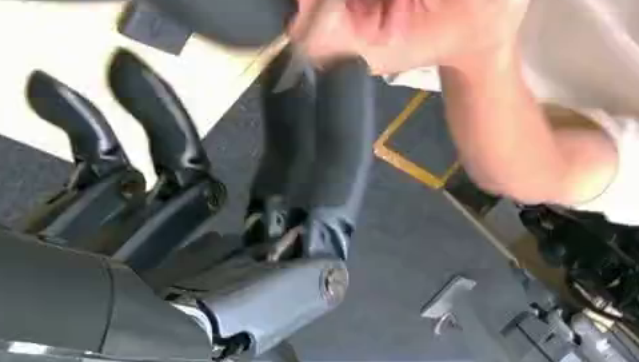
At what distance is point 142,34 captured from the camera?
1.321ft

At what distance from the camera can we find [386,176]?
2243mm

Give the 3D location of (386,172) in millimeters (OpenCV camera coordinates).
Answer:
(251, -33, 2224)

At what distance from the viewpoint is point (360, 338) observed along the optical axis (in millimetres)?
3156

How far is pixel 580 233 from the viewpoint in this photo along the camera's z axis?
186.9 centimetres

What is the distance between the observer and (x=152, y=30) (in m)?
0.405

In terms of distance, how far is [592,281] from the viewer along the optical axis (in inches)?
69.51

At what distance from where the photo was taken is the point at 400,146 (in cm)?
218.4

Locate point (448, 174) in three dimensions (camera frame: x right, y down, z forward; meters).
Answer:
(0.553, -0.032, 2.522)

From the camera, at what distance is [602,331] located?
1647mm

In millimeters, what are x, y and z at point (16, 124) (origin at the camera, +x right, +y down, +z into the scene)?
(-222, -41, 409)

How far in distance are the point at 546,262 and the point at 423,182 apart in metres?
0.621

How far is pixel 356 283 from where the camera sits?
2.707 metres
